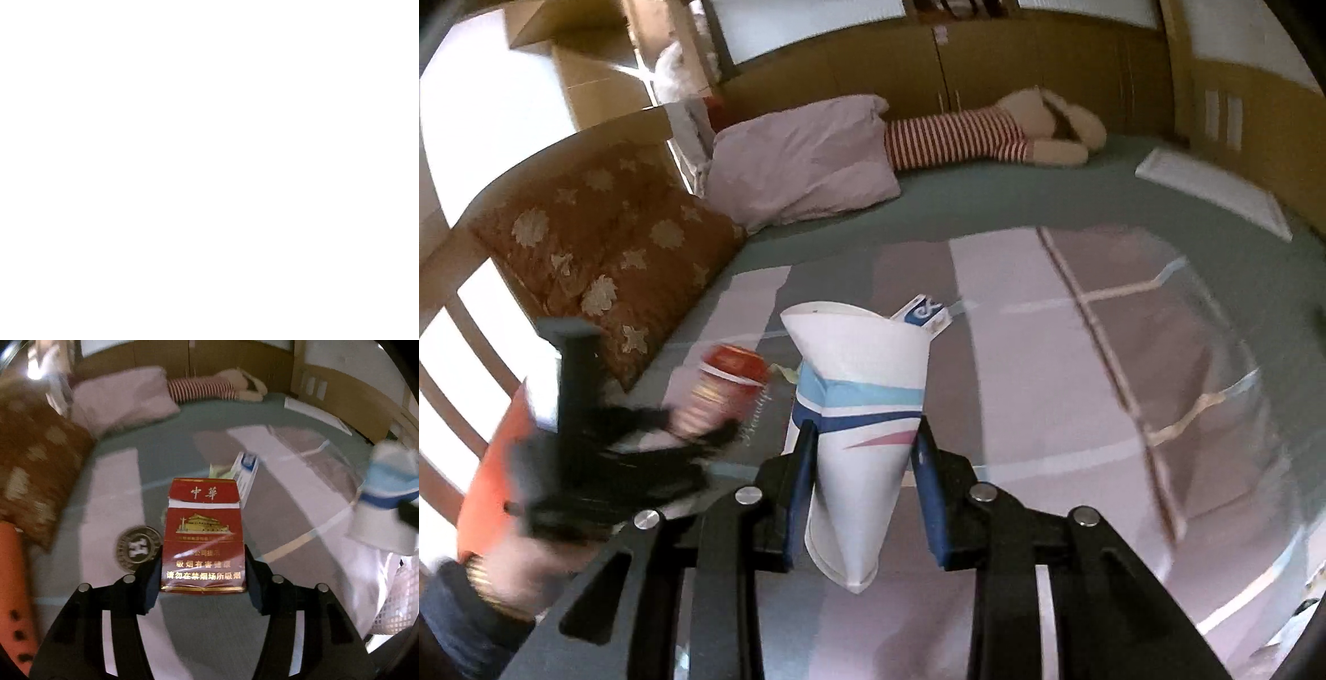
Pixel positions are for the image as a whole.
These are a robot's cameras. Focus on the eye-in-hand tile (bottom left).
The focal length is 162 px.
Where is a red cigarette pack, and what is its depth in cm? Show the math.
Position in the image: (203, 533)
Edges: (164, 535), (242, 537)
Span in pixels = √((242 - 164)² + (537 - 535)²) = 78 px
Physical span ≈ 5.7 cm
Distance from the camera = focal length × physical span / span in pixels = 162 × 5.7 / 78 = 11.8 cm
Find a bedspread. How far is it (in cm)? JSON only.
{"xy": [110, 497], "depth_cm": 29.6}
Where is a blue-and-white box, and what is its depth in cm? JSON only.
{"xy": [247, 476], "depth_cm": 29.2}
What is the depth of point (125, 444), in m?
0.44
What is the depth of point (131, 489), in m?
0.31
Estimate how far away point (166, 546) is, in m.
0.11
